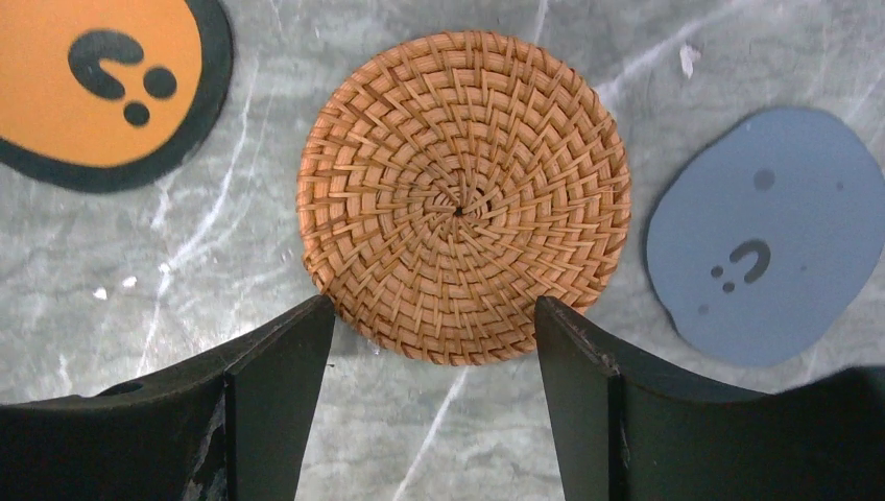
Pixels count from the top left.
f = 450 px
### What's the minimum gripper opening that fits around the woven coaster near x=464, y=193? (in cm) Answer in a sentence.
That'd be about 10.4 cm.

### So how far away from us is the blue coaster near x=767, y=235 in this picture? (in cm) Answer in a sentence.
The depth is 15.5 cm.

